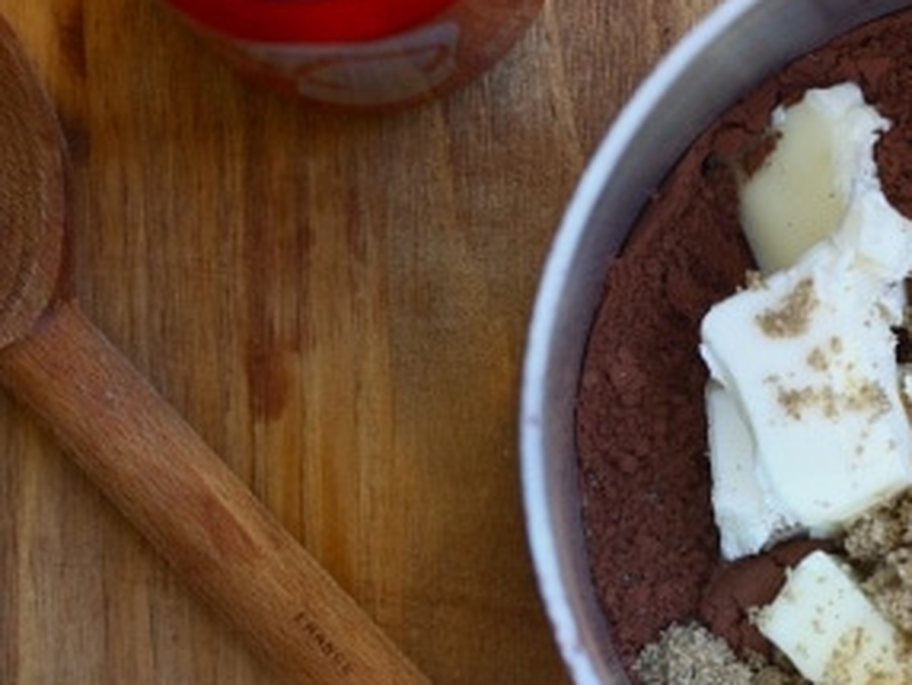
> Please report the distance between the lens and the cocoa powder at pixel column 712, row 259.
49.5 cm
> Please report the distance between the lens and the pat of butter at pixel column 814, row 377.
47.6 cm
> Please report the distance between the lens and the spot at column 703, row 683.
47.9 cm
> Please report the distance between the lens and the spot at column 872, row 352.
48.0 cm
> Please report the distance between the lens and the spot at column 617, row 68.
50.0 cm
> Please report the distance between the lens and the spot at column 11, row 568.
50.6 cm
